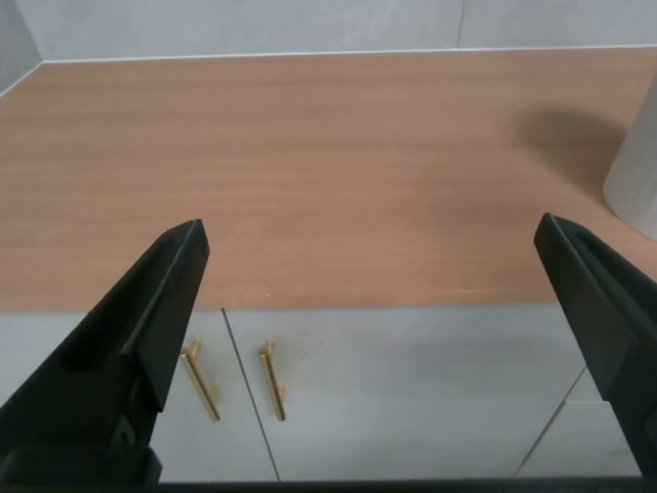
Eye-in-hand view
Tell me the distance from the camera to the spot at pixel <567, 170>.
1: 1.067 m
2: 0.530 m
2: 0.530 m
Tell me the distance from the camera to the spot at pixel <639, 84>.
1: 0.708 m
2: 1.435 m
3: 0.349 m
1: 0.708 m
Tell me the distance from the camera to the spot at pixel <148, 47>.
1: 0.417 m
2: 3.286 m
3: 1.651 m
4: 0.829 m
4: 0.829 m
Tell me the distance from the camera to the spot at pixel <390, 80>.
1: 6.475 m
2: 0.738 m
3: 1.522 m
4: 3.139 m
2: 0.738 m
